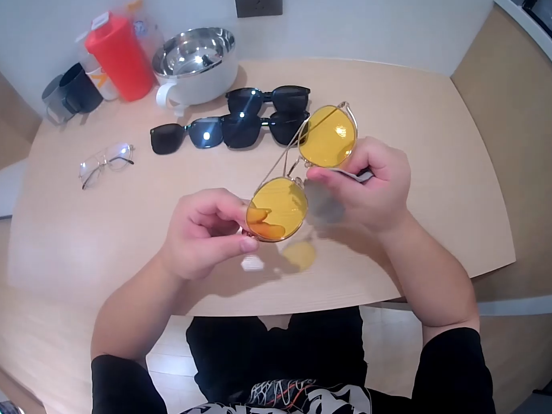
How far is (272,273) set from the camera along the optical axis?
0.331 meters

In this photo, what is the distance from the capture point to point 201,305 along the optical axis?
1.028ft

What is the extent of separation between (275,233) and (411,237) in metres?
0.158

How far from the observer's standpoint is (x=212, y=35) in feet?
1.134

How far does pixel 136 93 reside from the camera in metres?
0.432

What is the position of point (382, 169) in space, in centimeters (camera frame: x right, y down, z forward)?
(9.5, -3.4, 20.4)

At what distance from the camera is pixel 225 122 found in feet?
1.316

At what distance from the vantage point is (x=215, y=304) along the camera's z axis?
314 mm

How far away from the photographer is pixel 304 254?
34.0 cm

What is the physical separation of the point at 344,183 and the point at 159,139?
0.338 metres

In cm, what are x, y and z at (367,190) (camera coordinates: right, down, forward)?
(8.5, -1.5, 21.6)

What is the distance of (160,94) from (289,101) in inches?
8.56

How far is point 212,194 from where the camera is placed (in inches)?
8.32

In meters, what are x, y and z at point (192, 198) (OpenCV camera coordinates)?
(-0.077, -0.008, 0.217)

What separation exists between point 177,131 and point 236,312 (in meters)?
0.311

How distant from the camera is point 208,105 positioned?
42.9 cm
